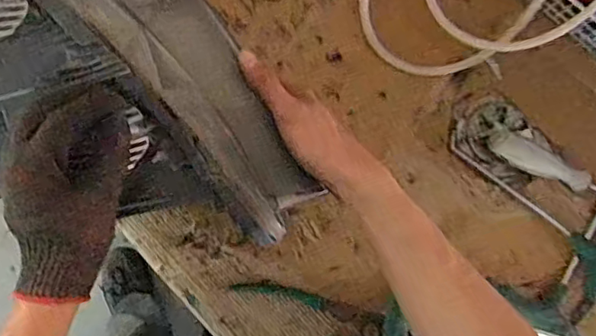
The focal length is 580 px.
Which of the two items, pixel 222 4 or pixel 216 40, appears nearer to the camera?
pixel 216 40

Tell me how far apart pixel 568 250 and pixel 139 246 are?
0.448m

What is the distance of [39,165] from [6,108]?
0.101 meters

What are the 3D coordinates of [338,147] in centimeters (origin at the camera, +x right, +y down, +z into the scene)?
(3.1, -1.8, 49.0)

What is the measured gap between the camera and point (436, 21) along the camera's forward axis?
0.670 m

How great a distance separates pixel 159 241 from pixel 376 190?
0.826ft

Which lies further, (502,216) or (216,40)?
(502,216)

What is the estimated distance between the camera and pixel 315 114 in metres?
0.492

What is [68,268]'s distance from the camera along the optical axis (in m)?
0.402

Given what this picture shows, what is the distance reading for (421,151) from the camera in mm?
669

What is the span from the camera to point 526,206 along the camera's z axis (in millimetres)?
663

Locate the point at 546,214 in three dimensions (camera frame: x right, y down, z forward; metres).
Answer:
(0.256, 0.047, 0.663)

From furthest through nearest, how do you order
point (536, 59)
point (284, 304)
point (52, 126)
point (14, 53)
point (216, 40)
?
point (536, 59) > point (284, 304) > point (216, 40) > point (14, 53) > point (52, 126)

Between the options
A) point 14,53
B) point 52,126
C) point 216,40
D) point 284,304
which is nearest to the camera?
point 52,126

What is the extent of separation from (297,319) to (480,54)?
0.346m

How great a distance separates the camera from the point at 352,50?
26.47 inches

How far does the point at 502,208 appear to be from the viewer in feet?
2.176

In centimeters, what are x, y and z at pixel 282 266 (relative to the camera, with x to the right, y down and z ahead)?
(-1.9, 10.4, 62.5)

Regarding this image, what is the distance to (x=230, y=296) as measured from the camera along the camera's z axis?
0.612 meters

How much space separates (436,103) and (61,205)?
43.4cm

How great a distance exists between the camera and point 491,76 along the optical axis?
69.9cm

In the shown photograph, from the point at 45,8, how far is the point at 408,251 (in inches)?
13.74

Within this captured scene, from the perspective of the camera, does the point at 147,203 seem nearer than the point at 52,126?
No
